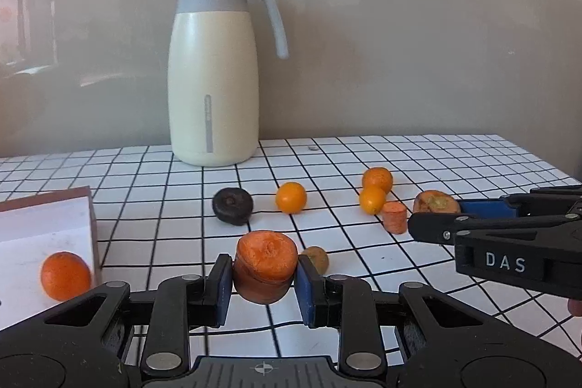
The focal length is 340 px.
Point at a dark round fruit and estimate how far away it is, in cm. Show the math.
Pixel: (232, 204)
Opposite edges: (213, 198), (252, 211)
Size in pixels = √((252 − 213)² + (211 − 198)²) = 41 px
Physical size ≈ 4.3 cm
Distance = focal length × physical size ÷ size in pixels = 340 × 4.3 ÷ 41 = 35.7 cm
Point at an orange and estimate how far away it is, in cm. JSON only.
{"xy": [65, 274], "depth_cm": 22.1}
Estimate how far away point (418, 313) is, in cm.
7.7
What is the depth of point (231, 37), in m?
0.416
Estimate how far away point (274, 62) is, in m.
0.558
